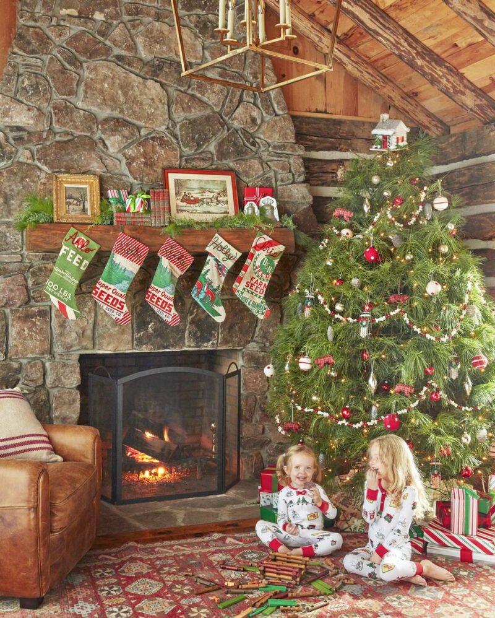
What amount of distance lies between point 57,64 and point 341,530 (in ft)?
10.1

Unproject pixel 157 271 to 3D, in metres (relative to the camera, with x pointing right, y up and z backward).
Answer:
(-0.51, 0.21, -3.60)

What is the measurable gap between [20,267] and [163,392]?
117cm

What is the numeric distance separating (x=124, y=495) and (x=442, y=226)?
7.96 feet

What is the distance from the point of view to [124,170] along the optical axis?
12.5 ft

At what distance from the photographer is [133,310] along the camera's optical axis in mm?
3887

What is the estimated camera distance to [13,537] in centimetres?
241

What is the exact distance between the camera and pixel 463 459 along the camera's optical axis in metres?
3.19

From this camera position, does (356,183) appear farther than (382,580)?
Yes

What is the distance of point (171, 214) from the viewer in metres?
3.81

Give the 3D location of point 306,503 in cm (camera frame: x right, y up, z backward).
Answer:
(29, -94, -305)

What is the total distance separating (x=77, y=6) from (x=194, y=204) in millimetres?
1335

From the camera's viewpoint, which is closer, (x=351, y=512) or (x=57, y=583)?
(x=57, y=583)

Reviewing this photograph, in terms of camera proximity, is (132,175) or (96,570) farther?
(132,175)

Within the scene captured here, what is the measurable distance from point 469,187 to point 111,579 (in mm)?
3226

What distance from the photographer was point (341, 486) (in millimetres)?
3441

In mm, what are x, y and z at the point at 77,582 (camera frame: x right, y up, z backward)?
(-738, -1182, -2725)

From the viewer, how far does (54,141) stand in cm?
367

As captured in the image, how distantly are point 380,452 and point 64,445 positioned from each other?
1.52 metres

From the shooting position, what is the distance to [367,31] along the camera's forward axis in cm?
380

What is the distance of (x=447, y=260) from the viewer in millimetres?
3320
